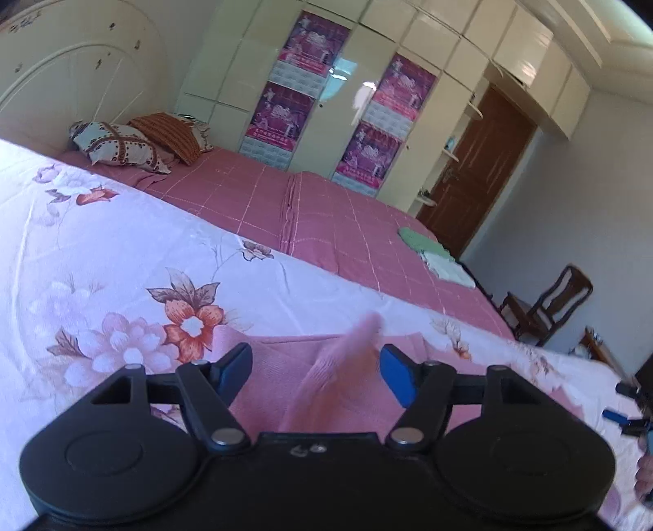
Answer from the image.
<question>Guess how far point column 202, row 196 is from the lens.
Options: 1.0 metres | 1.5 metres</question>
<answer>1.0 metres</answer>
<question>Guess how far point column 228, row 83 is from the lens.
Options: 1.7 metres | 1.2 metres</question>
<answer>1.7 metres</answer>
<question>Guess how far point column 547, row 150 is from the lens.
Options: 2.3 metres | 1.0 metres | 3.5 metres | 1.5 metres</question>
<answer>2.3 metres</answer>
<question>Guess how far point column 224, row 155 is from the lens.
Options: 1.5 metres | 0.9 metres | 2.5 metres</question>
<answer>1.5 metres</answer>
<question>Guess how far point column 304, row 18 is from the lens.
Options: 6.5 metres | 3.2 metres | 1.5 metres | 0.7 metres</question>
<answer>1.5 metres</answer>
<question>Checking: how far is point column 228, row 83 from point column 89, row 296?
Options: 14.6 metres | 7.7 metres | 2.1 metres | 4.1 metres</question>
<answer>2.1 metres</answer>
<question>Give me the direct distance from point column 523, row 397 to point column 304, row 18.
Options: 1.1 metres | 2.3 metres</question>
<answer>2.3 metres</answer>
